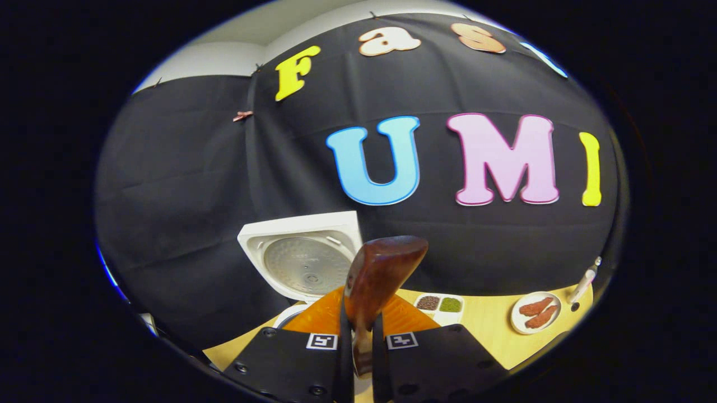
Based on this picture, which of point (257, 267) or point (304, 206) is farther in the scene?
point (304, 206)

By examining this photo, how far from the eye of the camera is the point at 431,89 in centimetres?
40.9

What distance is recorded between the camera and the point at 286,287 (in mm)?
343

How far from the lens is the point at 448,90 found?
1.268 ft

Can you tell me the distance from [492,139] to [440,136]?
6.50 inches

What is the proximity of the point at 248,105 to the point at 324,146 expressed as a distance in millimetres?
546

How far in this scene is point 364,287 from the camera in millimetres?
71

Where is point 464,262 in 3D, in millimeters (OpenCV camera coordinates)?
(354, 217, 508)

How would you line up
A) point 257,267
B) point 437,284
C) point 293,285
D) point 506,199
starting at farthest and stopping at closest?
point 437,284 > point 506,199 > point 293,285 > point 257,267

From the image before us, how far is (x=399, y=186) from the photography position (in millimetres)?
543

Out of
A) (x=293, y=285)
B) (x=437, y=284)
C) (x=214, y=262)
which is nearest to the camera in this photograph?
(x=293, y=285)

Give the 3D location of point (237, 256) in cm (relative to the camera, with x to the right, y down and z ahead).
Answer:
(-70.5, 32.9, 82.0)

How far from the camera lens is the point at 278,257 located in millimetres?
304

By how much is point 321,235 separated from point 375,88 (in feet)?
1.79

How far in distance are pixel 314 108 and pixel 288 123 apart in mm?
136

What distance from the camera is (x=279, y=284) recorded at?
336 mm

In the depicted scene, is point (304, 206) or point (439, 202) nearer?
point (439, 202)

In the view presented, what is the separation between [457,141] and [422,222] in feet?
1.00

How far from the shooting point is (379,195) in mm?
578

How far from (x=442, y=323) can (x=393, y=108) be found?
0.73 metres

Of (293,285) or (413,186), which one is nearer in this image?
(293,285)

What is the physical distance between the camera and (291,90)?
53.0cm

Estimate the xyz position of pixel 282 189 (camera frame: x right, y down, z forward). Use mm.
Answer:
(-327, -78, 704)
